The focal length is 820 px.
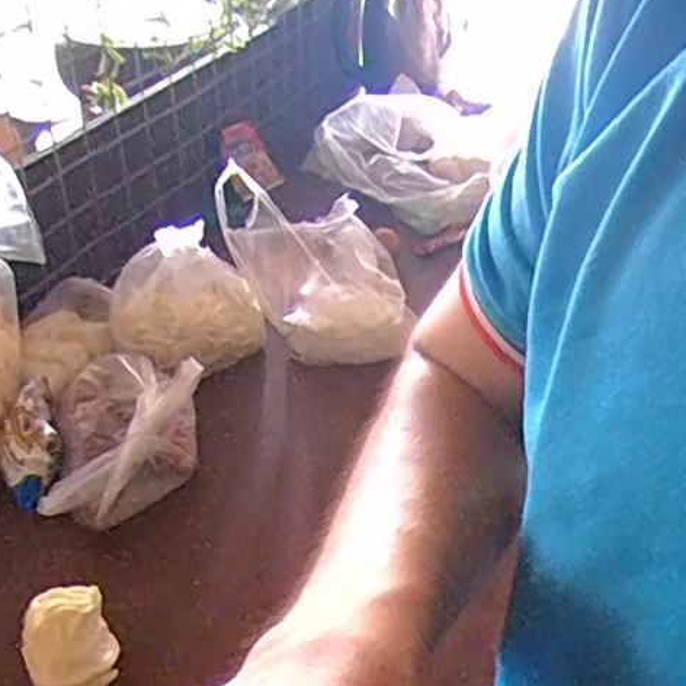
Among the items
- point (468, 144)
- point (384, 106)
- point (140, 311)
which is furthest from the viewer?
point (468, 144)

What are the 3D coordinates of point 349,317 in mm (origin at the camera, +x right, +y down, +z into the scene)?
(6, -24, 775)

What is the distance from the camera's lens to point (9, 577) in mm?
640

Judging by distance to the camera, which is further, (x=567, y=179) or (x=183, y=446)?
(x=183, y=446)

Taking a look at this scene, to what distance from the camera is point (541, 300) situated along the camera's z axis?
0.285 m

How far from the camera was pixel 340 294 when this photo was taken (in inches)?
30.86

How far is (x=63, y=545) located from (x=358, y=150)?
1.670 feet

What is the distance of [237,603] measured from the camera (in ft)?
2.359

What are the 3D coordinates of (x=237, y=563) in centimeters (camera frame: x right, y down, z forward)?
(-9.2, 19.2, 71.4)

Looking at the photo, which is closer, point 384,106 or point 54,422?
point 54,422

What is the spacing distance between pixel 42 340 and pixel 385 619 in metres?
0.595

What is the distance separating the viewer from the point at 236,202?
736 mm

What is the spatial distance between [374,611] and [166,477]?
452mm

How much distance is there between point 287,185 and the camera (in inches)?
43.94

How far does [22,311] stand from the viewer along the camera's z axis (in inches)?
28.99

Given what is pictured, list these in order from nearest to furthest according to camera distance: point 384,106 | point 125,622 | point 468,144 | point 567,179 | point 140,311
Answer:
point 567,179 < point 125,622 < point 140,311 < point 384,106 < point 468,144

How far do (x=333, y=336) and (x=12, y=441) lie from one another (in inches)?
11.30

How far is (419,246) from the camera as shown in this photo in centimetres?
97.0

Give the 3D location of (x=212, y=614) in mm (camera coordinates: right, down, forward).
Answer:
(-113, 235, 709)

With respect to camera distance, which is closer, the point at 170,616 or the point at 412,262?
the point at 170,616

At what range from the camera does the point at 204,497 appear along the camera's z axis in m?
0.695

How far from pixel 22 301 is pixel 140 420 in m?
0.175
